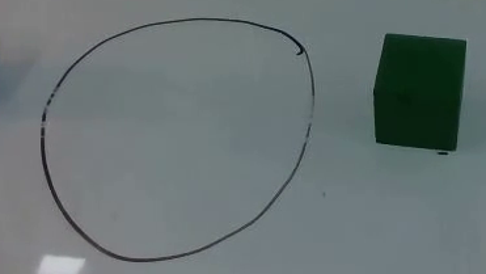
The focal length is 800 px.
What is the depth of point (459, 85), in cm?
45.3
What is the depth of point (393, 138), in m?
0.48
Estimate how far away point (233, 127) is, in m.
0.51
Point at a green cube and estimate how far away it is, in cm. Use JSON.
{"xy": [419, 93], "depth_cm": 45.1}
